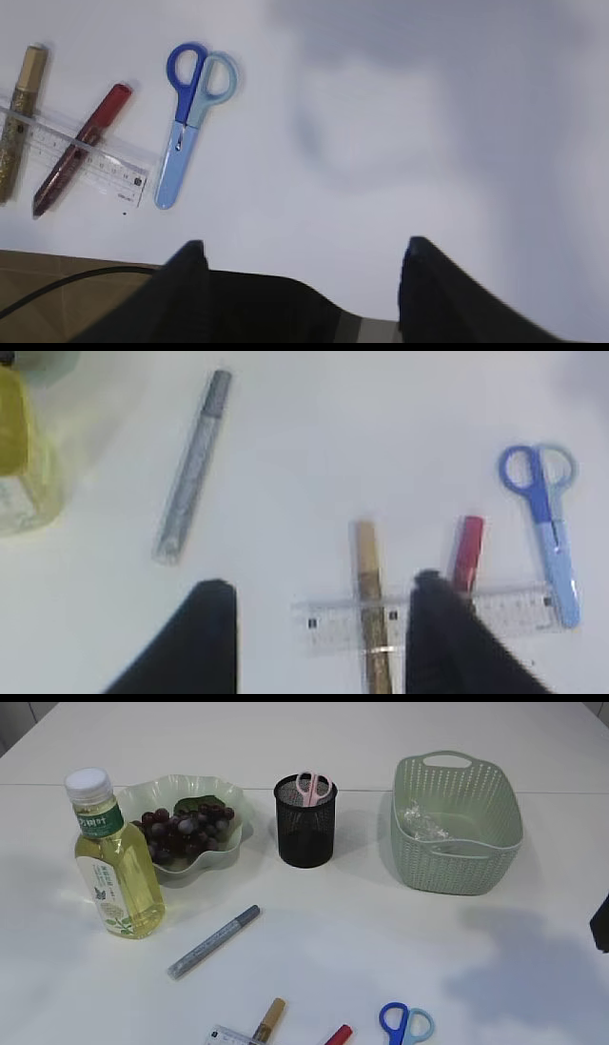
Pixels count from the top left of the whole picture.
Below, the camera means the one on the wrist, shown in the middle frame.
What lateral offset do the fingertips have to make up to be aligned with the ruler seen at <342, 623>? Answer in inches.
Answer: 0.6 inches right
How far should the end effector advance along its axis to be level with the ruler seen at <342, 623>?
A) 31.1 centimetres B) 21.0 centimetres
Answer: A
